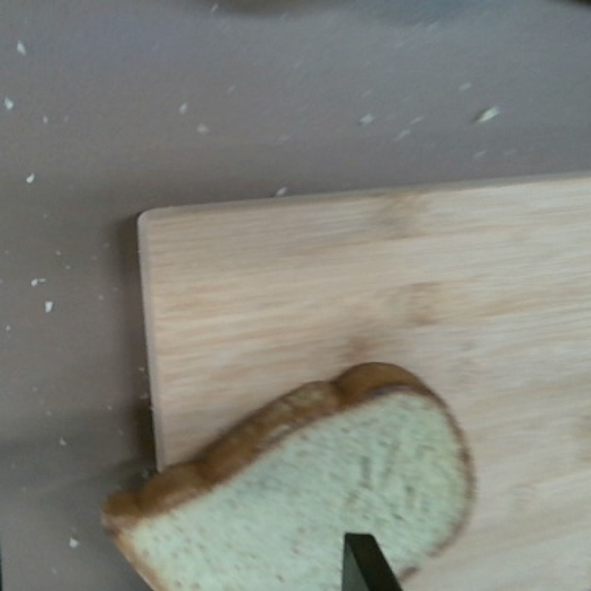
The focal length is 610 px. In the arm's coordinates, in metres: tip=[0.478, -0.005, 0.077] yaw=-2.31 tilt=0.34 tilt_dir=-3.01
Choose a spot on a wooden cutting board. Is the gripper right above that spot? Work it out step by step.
Wooden cutting board: at (450, 326)
Where the gripper would land: (129, 409)
Gap right in the picture ~ 0.132 m
Gap up in the picture ~ 0.027 m
Picture right, in the arm's axes = (cos(yaw), sin(yaw)) = (cos(-2.31), sin(-2.31)) = (-0.674, -0.739)
Picture up, in the arm's axes = (-sin(yaw), cos(yaw)) = (0.739, -0.674)
Move = gap right * picture right + gap up * picture up = 0.132 * (-0.674, -0.739) + 0.027 * (0.739, -0.674) = (-0.069, -0.116) m
Goal = tip + move = (0.478, -0.005) + (-0.069, -0.116) = (0.409, -0.121) m
Distance to move = sqrt((-0.069)**2 + (-0.116)**2) = 0.135 m
Lined up (within 0.02 m)? 0.135 >= 0.02, so no
